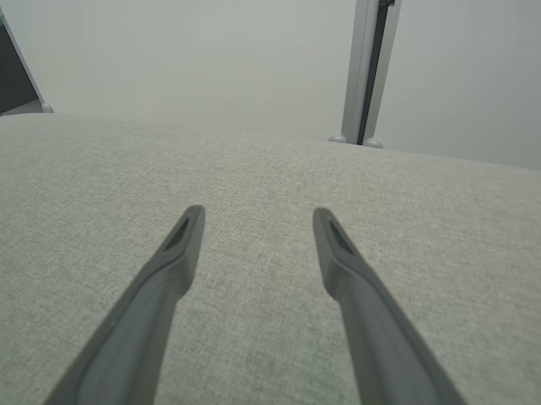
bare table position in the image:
x=268, y=168
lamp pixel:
no lamp visible
